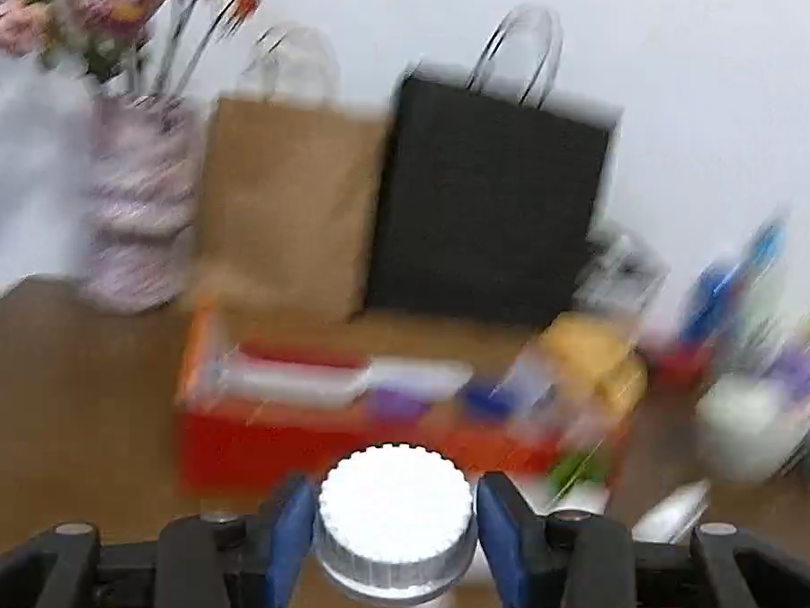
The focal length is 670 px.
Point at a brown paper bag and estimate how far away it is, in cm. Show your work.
Position in the image: (289, 174)
Edge pixels: (201, 195), (373, 219)
Span in pixels = sqrt((373 - 201)**2 + (219 - 195)**2) = 174 px
Real span ~ 20.6 cm
Depth = focal length * real span / span in pixels = 670 * 20.6 / 174 = 79.3 cm
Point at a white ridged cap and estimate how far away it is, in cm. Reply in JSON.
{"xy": [394, 507], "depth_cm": 14.3}
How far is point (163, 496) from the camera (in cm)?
40.9
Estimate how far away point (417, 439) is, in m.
0.44
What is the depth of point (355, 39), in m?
0.77
